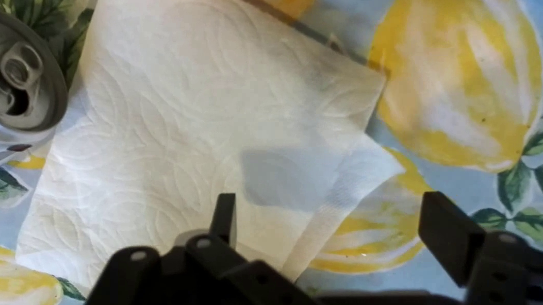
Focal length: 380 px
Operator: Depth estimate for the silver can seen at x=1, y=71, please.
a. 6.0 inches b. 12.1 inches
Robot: a
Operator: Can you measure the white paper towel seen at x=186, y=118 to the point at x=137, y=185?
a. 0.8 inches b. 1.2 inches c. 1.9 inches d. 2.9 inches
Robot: c
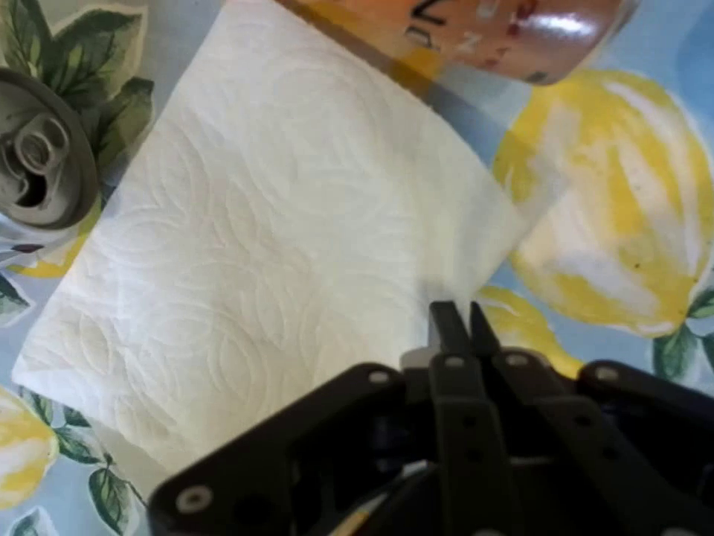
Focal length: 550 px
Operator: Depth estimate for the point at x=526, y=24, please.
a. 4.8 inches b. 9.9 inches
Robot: a
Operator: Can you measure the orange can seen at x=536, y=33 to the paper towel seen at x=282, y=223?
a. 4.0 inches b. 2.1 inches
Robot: a
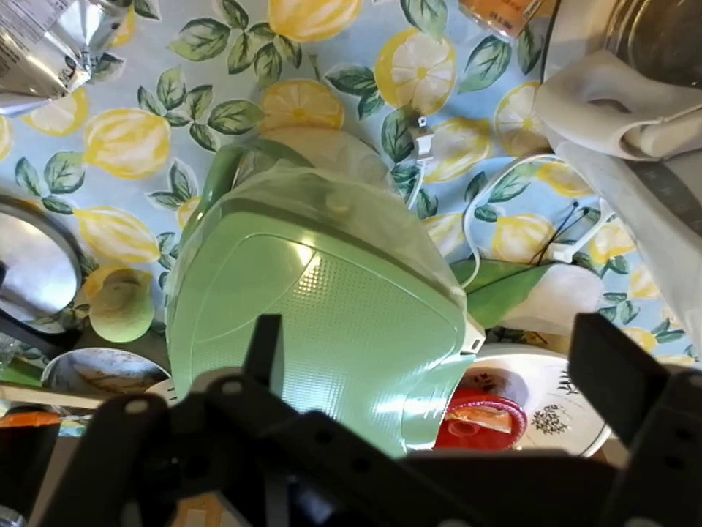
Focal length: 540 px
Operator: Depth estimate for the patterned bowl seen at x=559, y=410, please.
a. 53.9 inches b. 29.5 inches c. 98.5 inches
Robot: b
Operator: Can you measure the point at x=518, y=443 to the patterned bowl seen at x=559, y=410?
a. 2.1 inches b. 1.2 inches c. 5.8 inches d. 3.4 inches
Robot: d
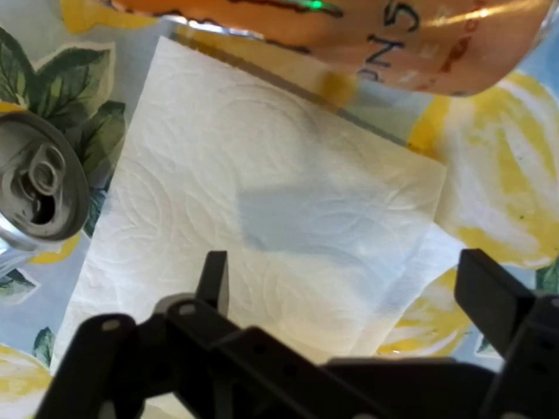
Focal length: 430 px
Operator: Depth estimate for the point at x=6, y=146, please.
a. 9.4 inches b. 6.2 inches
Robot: b
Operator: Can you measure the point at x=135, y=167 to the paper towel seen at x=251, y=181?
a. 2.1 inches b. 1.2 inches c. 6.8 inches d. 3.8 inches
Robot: a
